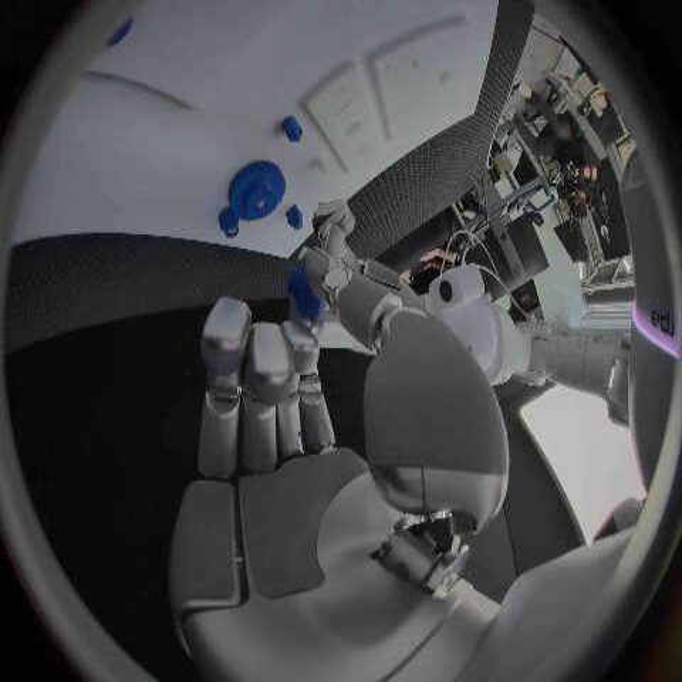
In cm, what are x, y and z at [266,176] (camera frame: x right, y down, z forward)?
(-6.6, -12.6, 15.1)

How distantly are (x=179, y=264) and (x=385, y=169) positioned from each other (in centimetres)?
31.5

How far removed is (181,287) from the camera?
0.728ft

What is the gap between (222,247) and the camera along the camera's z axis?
0.220m

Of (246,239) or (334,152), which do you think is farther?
(246,239)

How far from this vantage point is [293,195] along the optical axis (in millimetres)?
212

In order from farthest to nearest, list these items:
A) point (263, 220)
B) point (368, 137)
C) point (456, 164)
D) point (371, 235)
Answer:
1. point (371, 235)
2. point (456, 164)
3. point (263, 220)
4. point (368, 137)

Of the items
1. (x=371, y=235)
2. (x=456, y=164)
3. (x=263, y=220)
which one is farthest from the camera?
(x=371, y=235)

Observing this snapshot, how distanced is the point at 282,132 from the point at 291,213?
100 millimetres

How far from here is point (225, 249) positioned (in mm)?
225

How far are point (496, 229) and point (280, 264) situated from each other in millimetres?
1271

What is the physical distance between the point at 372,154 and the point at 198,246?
24.1 centimetres

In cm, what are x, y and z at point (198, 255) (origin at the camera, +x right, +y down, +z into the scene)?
(-17.6, -8.8, 19.9)

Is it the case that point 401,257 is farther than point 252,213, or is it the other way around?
point 401,257

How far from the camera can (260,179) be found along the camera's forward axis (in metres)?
0.150

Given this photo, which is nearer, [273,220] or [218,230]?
[218,230]

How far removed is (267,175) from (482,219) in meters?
1.280

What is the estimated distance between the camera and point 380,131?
0.171 meters

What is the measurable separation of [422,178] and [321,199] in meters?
0.233

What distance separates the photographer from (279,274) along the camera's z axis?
39.6 centimetres

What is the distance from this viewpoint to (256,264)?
0.310m

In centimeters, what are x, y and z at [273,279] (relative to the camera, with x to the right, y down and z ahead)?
(-13.5, -10.7, 39.8)

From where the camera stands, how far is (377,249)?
59.8 cm
